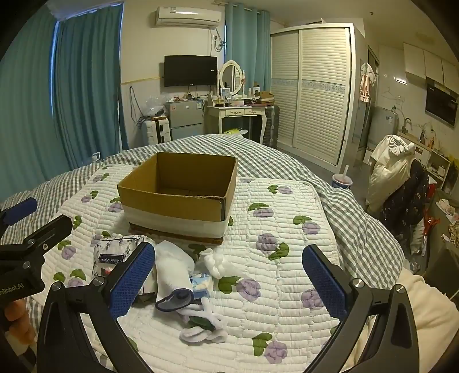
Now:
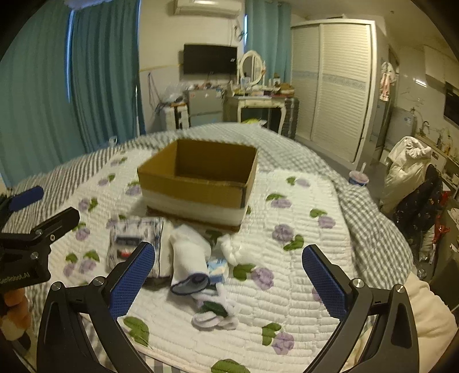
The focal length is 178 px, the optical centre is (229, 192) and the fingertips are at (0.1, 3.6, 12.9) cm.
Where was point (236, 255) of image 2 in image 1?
[219, 269]
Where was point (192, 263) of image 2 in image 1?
[175, 279]
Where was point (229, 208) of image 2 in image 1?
[210, 221]
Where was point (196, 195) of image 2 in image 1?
[176, 209]
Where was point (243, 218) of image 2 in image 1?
[225, 230]
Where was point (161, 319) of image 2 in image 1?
[149, 336]
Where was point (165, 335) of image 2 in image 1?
[154, 352]
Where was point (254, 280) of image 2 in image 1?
[240, 292]
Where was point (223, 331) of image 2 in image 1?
[212, 345]
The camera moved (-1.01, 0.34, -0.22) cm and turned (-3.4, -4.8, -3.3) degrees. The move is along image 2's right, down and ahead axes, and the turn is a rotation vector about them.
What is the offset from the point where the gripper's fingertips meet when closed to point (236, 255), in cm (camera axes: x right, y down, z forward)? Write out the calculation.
Same point in image 1: (219, 269)
Lens distortion: small
Without the rotation = (219, 269) rotated by (3.4, 4.8, 3.3) degrees = (230, 256)
Disparity in x = 230 - 236 = -6 px, too small to triangulate
Depth by eye ≈ 26.7 cm
Right of the camera ≈ 1.1 cm
Down from the camera ≈ 9.9 cm
From the fingertips = (right, down, depth) - fingertips = (1.1, 9.9, 26.7) - (0.1, 3.6, 12.9) = (1.0, 6.3, 13.8) cm
Is that point where the fingertips would close? no
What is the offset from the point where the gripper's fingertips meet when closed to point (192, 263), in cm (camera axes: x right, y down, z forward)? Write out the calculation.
Same point in image 1: (175, 279)
Lens distortion: too large to triangulate
Depth by eye ≈ 20.9 cm
Right of the camera ≈ -4.7 cm
Down from the camera ≈ 9.0 cm
From the fingertips = (right, down, depth) - fingertips = (-4.7, 9.0, 20.9) - (0.1, 3.6, 12.9) = (-4.8, 5.4, 8.0) cm
Is that point where the fingertips would close? no
